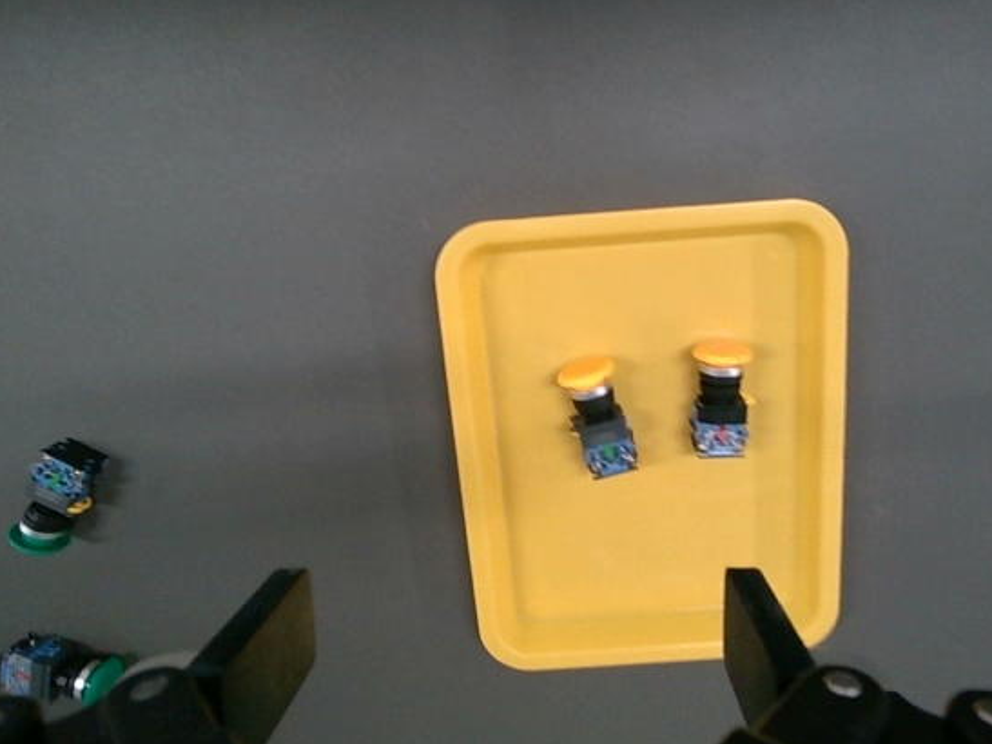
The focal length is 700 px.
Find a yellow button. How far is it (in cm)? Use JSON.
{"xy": [584, 374], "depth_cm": 47.0}
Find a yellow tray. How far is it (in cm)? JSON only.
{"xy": [595, 570], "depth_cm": 53.9}
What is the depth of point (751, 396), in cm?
50.3
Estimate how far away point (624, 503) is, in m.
0.526
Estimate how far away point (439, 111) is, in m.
0.461
